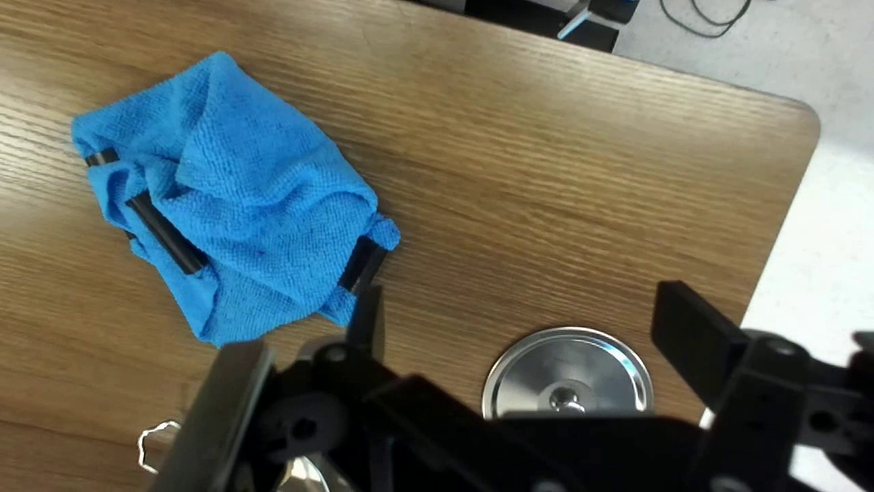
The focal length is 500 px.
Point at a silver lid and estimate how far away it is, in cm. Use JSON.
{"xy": [569, 370], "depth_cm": 29.2}
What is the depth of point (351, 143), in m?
0.271
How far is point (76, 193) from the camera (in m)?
0.278
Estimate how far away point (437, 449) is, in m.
0.078
